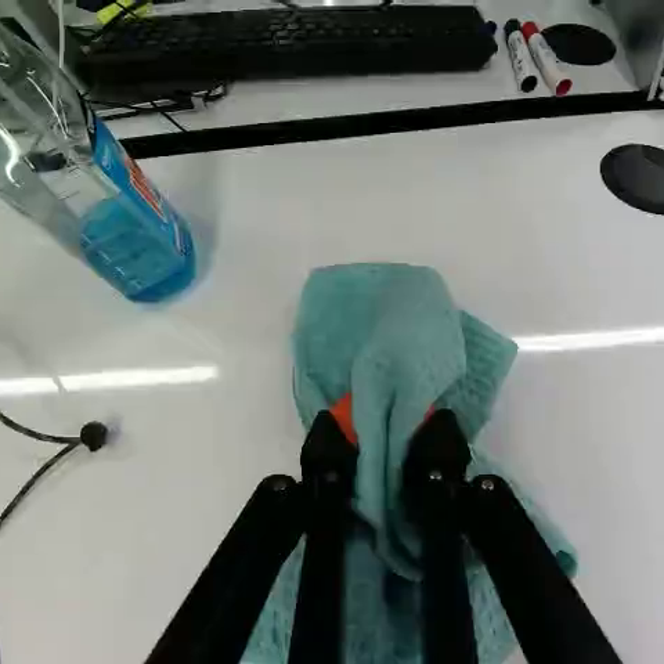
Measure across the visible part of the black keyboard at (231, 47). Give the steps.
Real size ≈ 43.2 cm
Endpoints: (86, 56), (492, 32)
Size in pixels = sqrt((492 - 86)^2 + (56 - 32)^2) = 407 px
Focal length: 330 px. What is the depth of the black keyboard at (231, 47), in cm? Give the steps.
Depth = focal length * real size / size in pixels = 330 * 43.2 / 407 = 35.0 cm
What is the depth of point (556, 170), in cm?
30.7
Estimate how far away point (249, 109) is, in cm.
34.7
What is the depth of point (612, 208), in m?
0.288
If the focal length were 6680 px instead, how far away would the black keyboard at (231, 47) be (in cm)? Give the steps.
Depth = focal length * real size / size in pixels = 6680 * 43.2 / 407 = 709.0 cm
